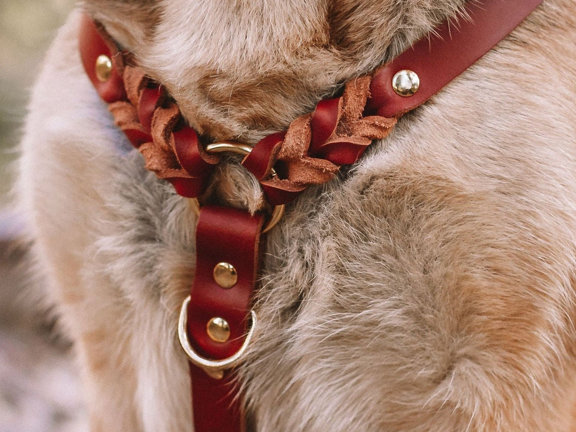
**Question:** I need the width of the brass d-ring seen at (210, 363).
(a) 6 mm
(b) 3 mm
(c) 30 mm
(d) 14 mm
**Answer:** c

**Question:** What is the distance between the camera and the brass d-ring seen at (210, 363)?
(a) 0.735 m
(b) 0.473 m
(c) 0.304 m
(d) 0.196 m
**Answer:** b

